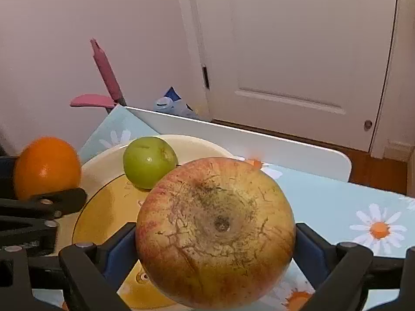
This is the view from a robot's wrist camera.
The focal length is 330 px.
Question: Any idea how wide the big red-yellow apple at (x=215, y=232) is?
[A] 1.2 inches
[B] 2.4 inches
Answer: B

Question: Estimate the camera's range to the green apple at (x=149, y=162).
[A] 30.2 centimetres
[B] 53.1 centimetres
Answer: A

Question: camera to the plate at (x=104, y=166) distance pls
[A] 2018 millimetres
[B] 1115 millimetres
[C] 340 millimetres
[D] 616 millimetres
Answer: C

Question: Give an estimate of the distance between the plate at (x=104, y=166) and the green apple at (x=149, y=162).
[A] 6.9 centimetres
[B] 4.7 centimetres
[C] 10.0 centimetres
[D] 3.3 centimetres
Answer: A

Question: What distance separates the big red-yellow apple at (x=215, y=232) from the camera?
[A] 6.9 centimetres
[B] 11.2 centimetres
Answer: B

